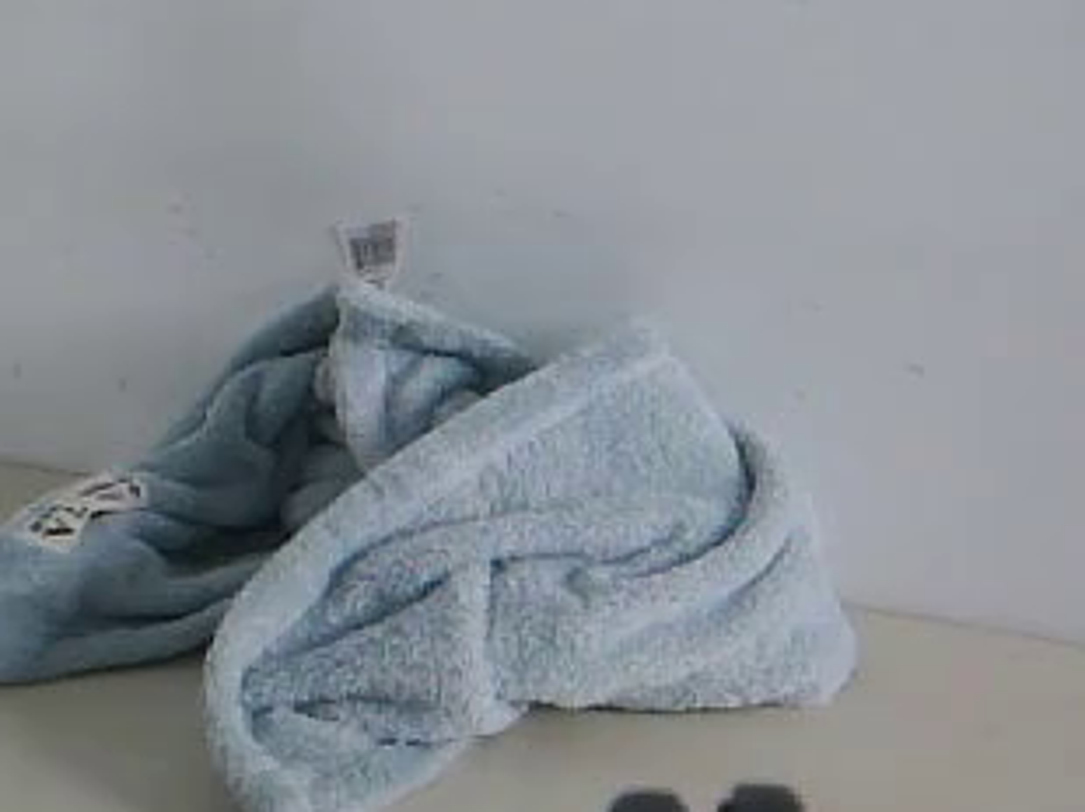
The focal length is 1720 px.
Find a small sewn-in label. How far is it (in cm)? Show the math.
Location: (54, 523)
Endpoints: (27, 538), (143, 480)
Span in pixels = √((143 - 27)² + (538 - 480)²) = 130 px
True span ≈ 4.5 cm
Distance from the camera = focal length × true span / span in pixels = 1720 × 4.5 / 130 = 59.5 cm
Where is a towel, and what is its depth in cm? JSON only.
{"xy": [428, 533], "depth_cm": 57.5}
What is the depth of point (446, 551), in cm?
57.4
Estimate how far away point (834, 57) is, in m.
0.630
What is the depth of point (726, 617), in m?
0.619
